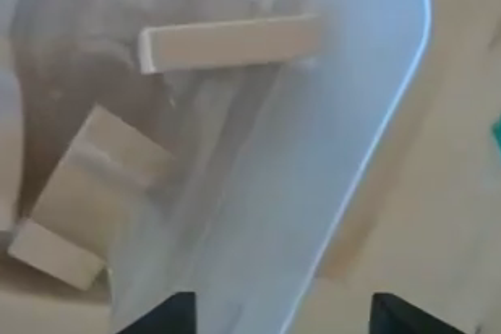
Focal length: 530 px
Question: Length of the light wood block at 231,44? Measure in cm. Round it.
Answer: 7

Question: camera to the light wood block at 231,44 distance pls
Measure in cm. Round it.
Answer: 18

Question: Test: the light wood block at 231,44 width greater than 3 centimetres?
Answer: no

